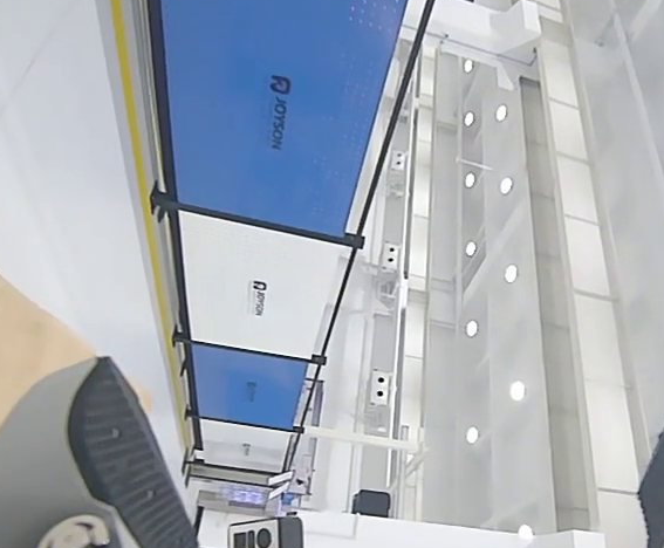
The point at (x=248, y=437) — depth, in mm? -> I'd estimate 5710 mm.
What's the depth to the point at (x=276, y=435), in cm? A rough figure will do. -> The camera is 563 cm from the point at (x=276, y=435).
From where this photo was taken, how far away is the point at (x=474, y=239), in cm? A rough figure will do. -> Roughly 1004 cm.
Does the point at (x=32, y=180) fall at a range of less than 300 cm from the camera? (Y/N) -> Y
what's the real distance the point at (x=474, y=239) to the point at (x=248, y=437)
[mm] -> Straight line: 5973 mm.
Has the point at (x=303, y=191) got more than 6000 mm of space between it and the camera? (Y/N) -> N
